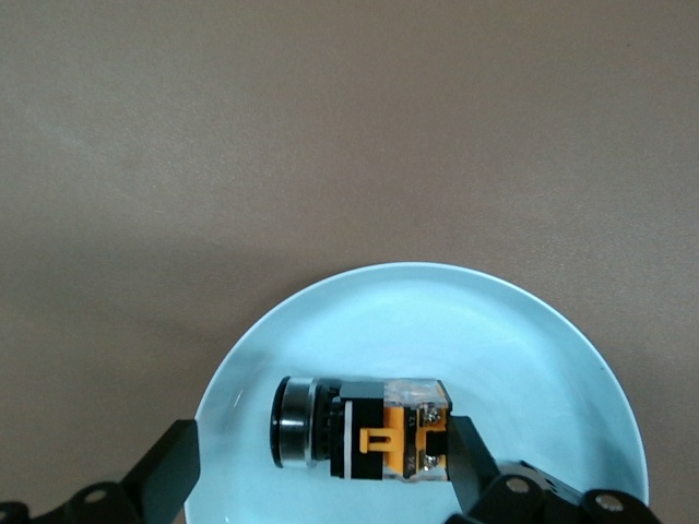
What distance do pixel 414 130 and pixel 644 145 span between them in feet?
0.33

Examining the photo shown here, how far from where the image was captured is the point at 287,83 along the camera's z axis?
188 mm

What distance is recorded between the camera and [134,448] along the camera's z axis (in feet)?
0.63

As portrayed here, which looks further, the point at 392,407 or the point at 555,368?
the point at 555,368

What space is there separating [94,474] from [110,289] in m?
0.09

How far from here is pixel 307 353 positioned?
0.18m

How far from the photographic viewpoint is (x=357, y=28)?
18.7 centimetres

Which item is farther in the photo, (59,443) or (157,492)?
(59,443)

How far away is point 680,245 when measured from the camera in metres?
0.18

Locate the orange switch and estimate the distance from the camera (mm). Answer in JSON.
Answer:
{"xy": [366, 436], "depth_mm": 151}

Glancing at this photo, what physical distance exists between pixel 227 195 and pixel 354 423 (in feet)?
0.36

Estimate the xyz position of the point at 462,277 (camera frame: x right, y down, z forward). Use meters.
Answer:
(0.044, 0.004, 0.171)

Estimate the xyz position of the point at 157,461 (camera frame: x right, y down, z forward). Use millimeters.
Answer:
(-56, 56, 121)

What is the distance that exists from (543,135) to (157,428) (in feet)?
0.71

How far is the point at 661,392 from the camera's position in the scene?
7.17 inches

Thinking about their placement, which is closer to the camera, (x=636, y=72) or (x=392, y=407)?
(x=392, y=407)

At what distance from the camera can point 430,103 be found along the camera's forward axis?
0.19 m

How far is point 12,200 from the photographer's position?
193 millimetres
